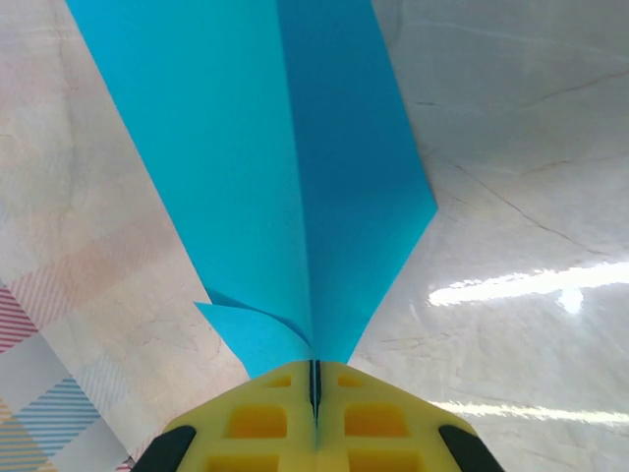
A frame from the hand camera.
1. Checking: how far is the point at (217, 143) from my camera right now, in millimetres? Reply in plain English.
The estimated depth of the point at (217, 143) from the camera is 154 mm.
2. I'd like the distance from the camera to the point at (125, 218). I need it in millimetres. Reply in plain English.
The distance between the lens and the point at (125, 218) is 243 mm.
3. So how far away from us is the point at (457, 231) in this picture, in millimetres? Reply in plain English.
The z-distance from the camera to the point at (457, 231) is 121 mm.
